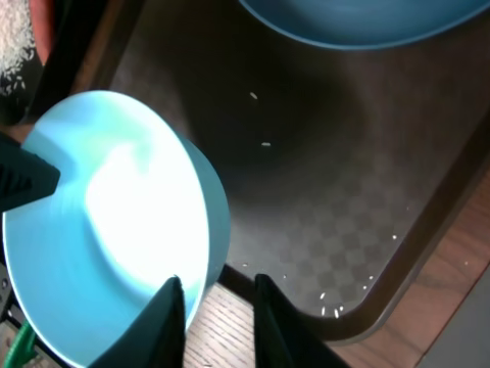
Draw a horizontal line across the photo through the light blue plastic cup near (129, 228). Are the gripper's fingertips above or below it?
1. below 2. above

1.

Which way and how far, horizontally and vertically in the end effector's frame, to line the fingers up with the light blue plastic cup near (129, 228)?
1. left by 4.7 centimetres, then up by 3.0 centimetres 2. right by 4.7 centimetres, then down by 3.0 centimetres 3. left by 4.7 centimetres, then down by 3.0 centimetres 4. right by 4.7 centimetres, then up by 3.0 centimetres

3.

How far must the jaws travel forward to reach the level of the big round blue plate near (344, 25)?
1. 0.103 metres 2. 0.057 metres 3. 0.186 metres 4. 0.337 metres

3.

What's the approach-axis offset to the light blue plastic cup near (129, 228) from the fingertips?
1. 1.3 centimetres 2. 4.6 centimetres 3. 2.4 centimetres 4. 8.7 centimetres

4.

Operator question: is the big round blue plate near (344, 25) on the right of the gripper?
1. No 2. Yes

2.

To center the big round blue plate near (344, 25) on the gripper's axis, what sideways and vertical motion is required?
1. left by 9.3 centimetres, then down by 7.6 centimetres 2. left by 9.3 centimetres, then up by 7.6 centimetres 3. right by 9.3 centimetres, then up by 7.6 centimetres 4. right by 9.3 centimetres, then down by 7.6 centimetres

3.

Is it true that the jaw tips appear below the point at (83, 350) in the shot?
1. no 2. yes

1.

